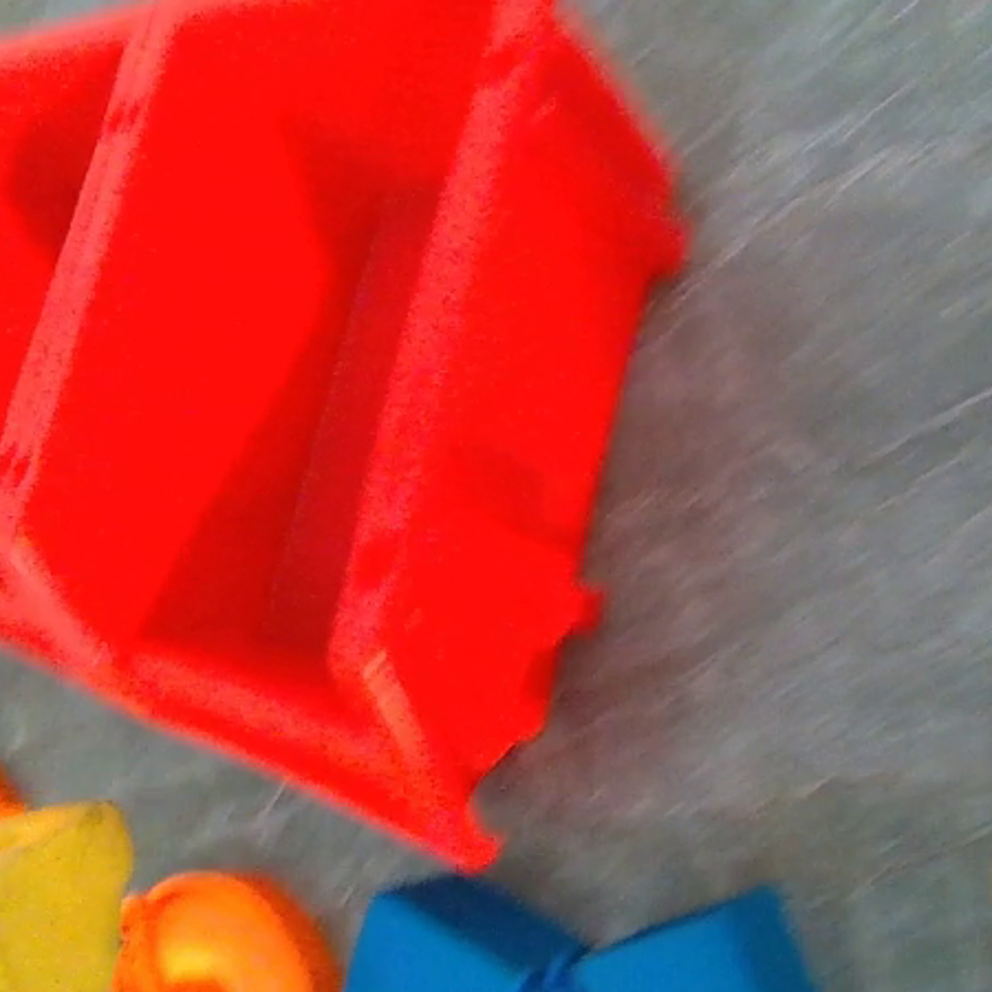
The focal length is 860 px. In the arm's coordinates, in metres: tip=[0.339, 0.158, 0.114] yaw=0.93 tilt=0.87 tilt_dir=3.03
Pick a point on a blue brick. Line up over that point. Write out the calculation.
Blue brick: pixel (713, 982)
Where the gripper would land: (812, 805)
Gap right in the picture ~ -0.010 m
Gap up in the picture ~ -0.027 m
Picture right, in the arm's axes = (cos(yaw), sin(yaw)) = (cos(0.93), sin(0.93)) = (0.598, 0.802)
Picture up, in the arm's axes = (-sin(yaw), cos(yaw)) = (-0.802, 0.598)
Move = gap right * picture right + gap up * picture up = -0.010 * (0.598, 0.802) + (-0.027) * (-0.802, 0.598) = (0.016, -0.024) m
New position = tip + move = (0.339, 0.158) + (0.016, -0.024) = (0.355, 0.134) m
Distance to move = sqrt(0.016**2 + (-0.024)**2) = 0.029 m
Lined up before the move (within 0.02 m)? 0.029 >= 0.02, so no
